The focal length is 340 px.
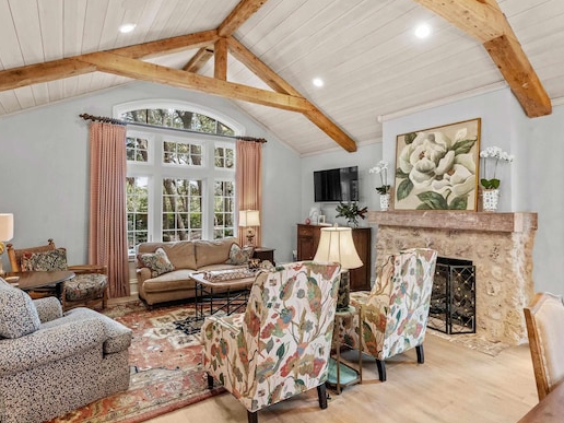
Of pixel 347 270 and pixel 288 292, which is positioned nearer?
pixel 288 292

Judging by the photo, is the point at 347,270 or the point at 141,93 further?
the point at 141,93

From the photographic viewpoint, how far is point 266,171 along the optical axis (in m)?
6.98

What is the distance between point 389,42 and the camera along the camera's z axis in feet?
12.6

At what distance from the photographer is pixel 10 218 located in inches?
124

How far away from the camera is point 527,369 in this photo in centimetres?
311

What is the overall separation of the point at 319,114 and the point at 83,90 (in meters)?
3.59

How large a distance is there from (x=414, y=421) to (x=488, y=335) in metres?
2.09

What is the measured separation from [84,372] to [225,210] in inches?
174

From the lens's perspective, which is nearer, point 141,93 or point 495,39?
point 495,39

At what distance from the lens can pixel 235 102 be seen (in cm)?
651

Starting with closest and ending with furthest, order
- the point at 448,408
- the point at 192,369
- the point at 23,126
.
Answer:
the point at 448,408
the point at 192,369
the point at 23,126

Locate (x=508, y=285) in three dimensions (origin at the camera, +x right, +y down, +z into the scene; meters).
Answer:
(2.40, 0.79, 3.77)

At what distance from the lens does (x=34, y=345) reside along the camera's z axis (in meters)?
2.03

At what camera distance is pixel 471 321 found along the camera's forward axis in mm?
4047

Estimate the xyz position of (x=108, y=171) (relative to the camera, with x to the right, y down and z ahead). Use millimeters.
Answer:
(-2654, -619, 5103)

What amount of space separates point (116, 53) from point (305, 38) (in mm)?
2212

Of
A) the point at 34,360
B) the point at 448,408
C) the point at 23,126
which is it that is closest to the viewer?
the point at 34,360

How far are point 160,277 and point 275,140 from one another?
3737mm

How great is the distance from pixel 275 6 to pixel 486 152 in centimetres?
285

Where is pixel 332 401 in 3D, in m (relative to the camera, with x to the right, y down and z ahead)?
(0.36, 1.38, 2.52)

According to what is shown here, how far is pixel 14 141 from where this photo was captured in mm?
4532

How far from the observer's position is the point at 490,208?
3809 millimetres
